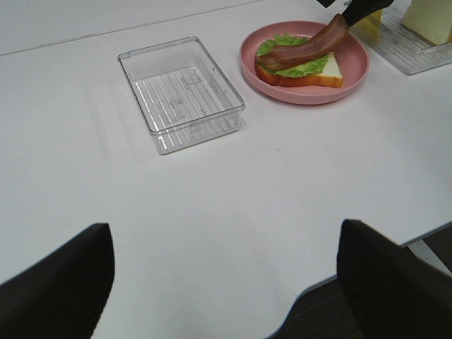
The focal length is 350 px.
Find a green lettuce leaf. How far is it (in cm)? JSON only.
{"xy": [313, 67], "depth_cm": 55.5}
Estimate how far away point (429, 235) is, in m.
0.40
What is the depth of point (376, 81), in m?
0.57
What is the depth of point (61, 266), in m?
0.09
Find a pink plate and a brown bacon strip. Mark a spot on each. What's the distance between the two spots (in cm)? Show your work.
Pink plate: at (352, 56), depth ≈ 58.9 cm
Brown bacon strip: at (283, 56), depth ≈ 55.8 cm
Difference across the image ≈ 12.0 cm
Depth difference = 58.9 - 55.8 = 3.1 cm
Straight-line distance = √(difference across the image² + depth difference²) = √(12.0² + 3.1²) = 12.4 cm
